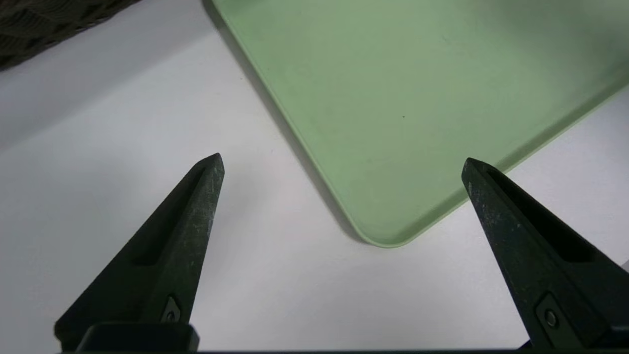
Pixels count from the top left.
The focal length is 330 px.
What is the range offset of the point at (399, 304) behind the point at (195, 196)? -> Approx. 172 mm
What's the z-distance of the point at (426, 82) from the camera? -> Approx. 278 mm
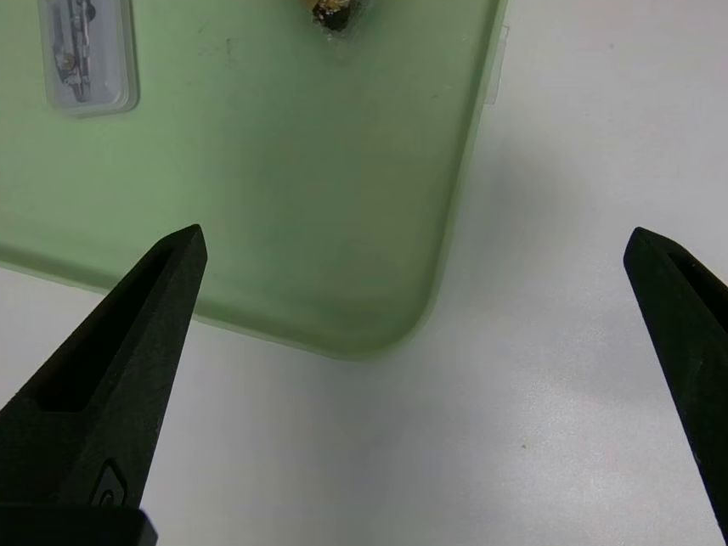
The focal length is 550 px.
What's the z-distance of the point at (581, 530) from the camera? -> Approx. 217 mm
